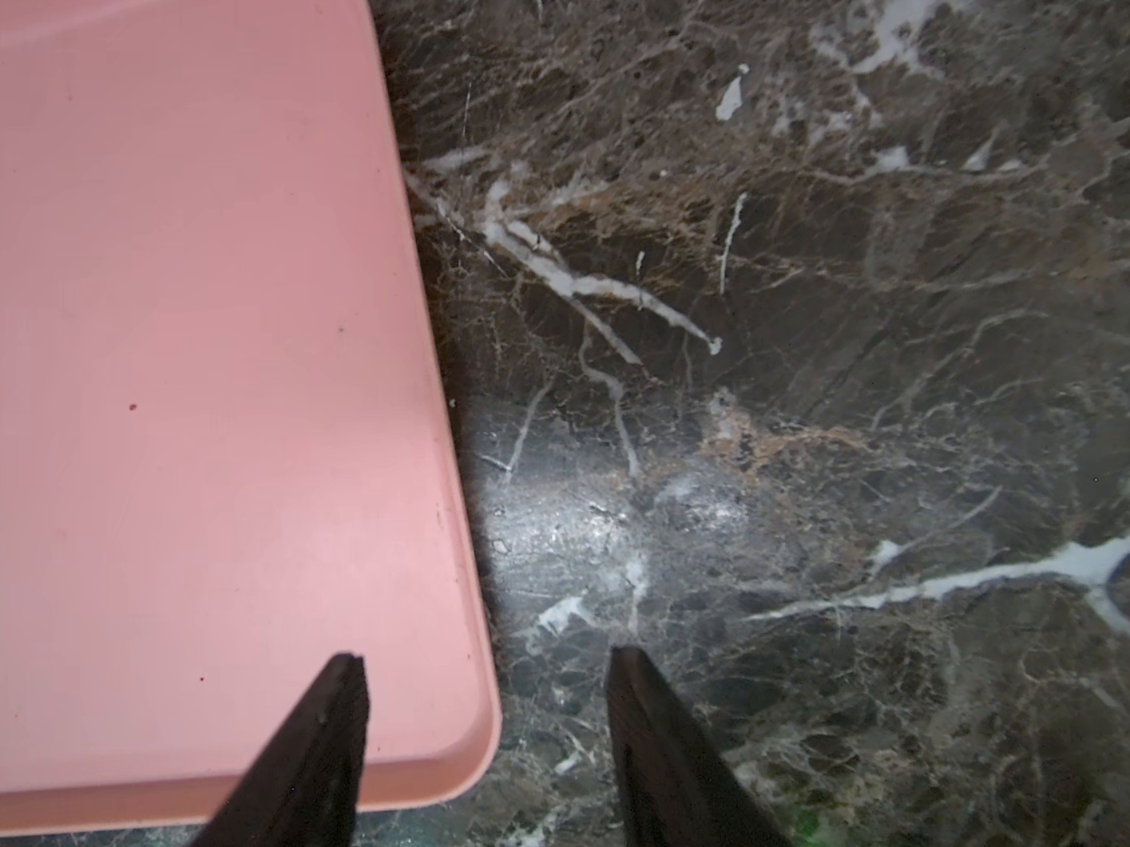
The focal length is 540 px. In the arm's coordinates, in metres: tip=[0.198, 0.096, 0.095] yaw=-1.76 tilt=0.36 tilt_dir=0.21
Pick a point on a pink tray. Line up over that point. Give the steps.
Pink tray: at (93, 475)
Spot straight below the gripper: (521, 494)
Gap right in the picture: about -0.155 m
Gap up in the picture: about 0.003 m
Picture right, in the arm's axes = (cos(yaw), sin(yaw)) = (cos(-1.76), sin(-1.76)) = (-0.188, -0.982)
Picture up, in the arm's axes = (-sin(yaw), cos(yaw)) = (0.982, -0.188)
Move = gap right * picture right + gap up * picture up = -0.155 * (-0.188, -0.982) + 0.003 * (0.982, -0.188) = (0.032, 0.152) m
Target = tip + move = (0.198, 0.096) + (0.032, 0.152) = (0.230, 0.248) m
Length of the move = sqrt(0.032^2 + 0.152^2) = 0.155 m
Lined up before moving (within 0.02 m)? 0.155 >= 0.02, so no
